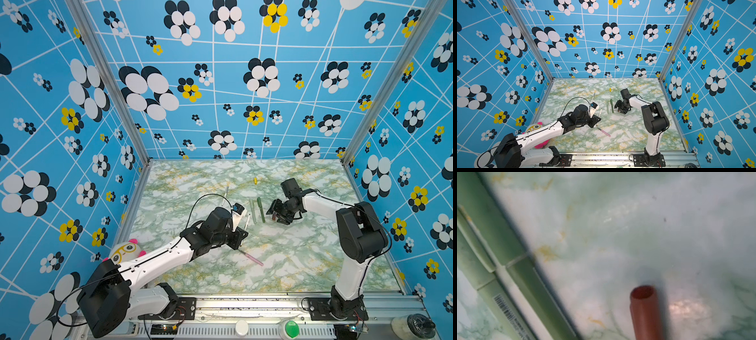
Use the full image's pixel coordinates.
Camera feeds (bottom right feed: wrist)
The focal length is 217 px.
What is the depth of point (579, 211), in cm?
9.0
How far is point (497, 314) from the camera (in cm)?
13.7
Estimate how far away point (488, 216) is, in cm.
10.4
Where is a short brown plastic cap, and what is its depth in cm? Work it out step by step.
Pixel: (649, 336)
Opposite edges: (636, 338), (662, 334)
Size in pixels = √((662 - 636)² + (338 - 334)²) = 26 px
Actual size ≈ 1.1 cm
Depth = focal length · actual size / size in pixels = 217 · 1.1 / 26 = 9.2 cm
